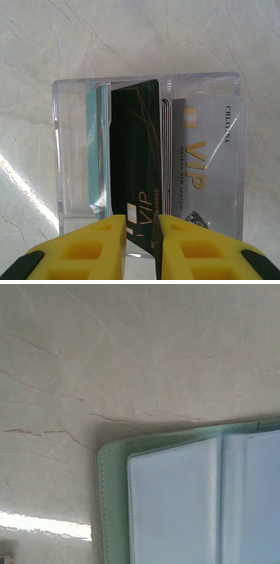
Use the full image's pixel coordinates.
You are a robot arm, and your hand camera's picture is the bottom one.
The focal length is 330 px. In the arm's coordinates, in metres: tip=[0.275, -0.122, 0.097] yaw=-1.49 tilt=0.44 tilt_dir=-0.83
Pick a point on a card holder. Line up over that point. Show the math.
Card holder: at (201, 520)
Where the gripper would land: (75, 463)
Error right in the picture ≈ 0.069 m
Error up in the picture ≈ -0.040 m
Picture right, in the arm's axes = (cos(yaw), sin(yaw)) = (cos(-1.49), sin(-1.49)) = (0.081, -0.997)
Picture up, in the arm's axes = (-sin(yaw), cos(yaw)) = (0.997, 0.081)
Move = error right · picture right + error up · picture up = 0.069 · (0.081, -0.997) + (-0.040) · (0.997, 0.081) = (-0.034, -0.072) m
New position = tip + move = (0.275, -0.122) + (-0.034, -0.072) = (0.241, -0.194) m
Length of the move = √((-0.034)² + (-0.072)²) = 0.080 m
Lined up already (within 0.02 m)? 0.080 ≥ 0.02, so no
